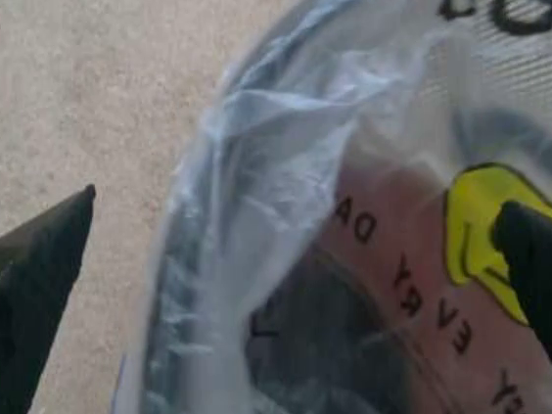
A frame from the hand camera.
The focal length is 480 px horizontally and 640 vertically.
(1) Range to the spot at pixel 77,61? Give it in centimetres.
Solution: 38.8 centimetres
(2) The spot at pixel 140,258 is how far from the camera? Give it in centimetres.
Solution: 37.6 centimetres
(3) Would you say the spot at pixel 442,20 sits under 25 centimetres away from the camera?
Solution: Yes
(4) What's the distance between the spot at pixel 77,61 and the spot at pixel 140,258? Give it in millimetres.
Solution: 134 millimetres
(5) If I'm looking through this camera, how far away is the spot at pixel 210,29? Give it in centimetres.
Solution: 42.0 centimetres
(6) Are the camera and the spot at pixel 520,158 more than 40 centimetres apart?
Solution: No
